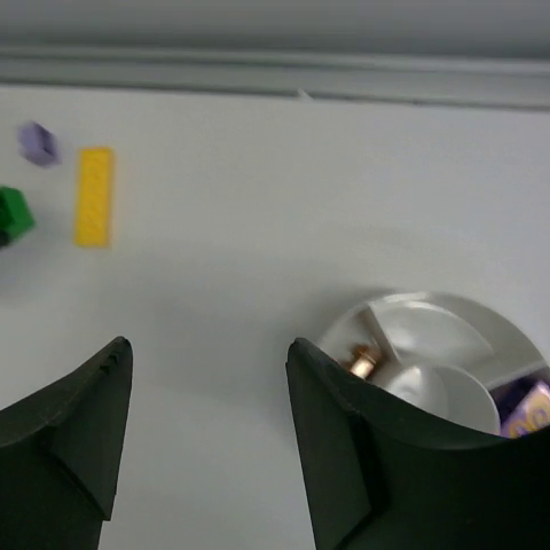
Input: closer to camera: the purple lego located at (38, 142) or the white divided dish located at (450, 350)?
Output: The white divided dish.
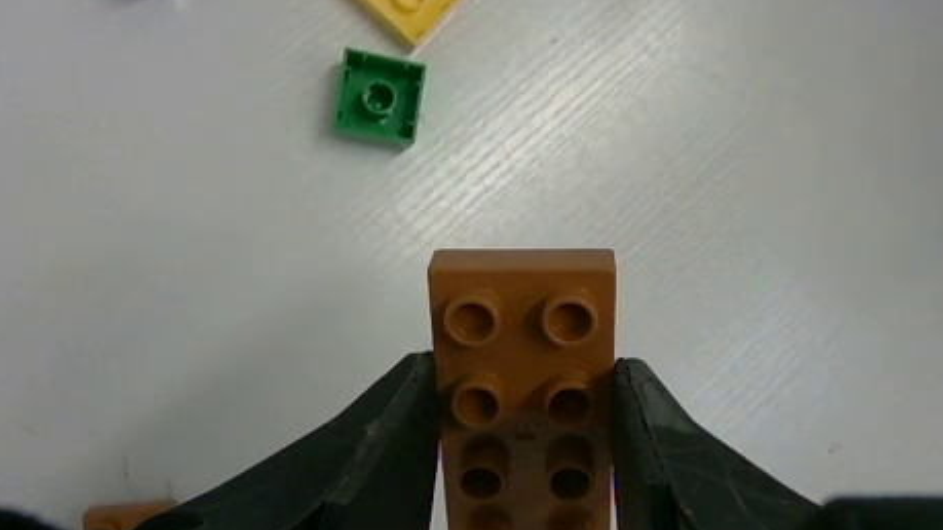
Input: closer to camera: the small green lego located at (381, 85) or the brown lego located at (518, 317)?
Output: The brown lego.
